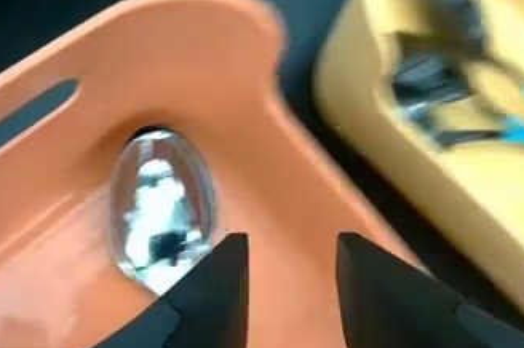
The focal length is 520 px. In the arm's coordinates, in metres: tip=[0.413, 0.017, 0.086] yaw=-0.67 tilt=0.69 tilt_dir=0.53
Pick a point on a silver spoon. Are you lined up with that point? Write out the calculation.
Silver spoon: at (158, 209)
Spot straight below the gripper: (202, 281)
Gap right in the image: about -0.020 m
Gap up in the image: about 0.021 m
Image right, in the arm's axes = (cos(yaw), sin(yaw)) = (cos(-0.67), sin(-0.67)) = (0.784, -0.621)
Image up, in the arm's axes = (-sin(yaw), cos(yaw)) = (0.621, 0.784)
Move = gap right * image right + gap up * image up = -0.020 * (0.784, -0.621) + 0.021 * (0.621, 0.784) = (-0.003, 0.029) m
Target = tip + move = (0.413, 0.017) + (-0.003, 0.029) = (0.410, 0.046) m
Length of the move = sqrt((-0.003)^2 + 0.029^2) = 0.029 m
Lined up (within 0.02 m)? 0.029 >= 0.02, so no
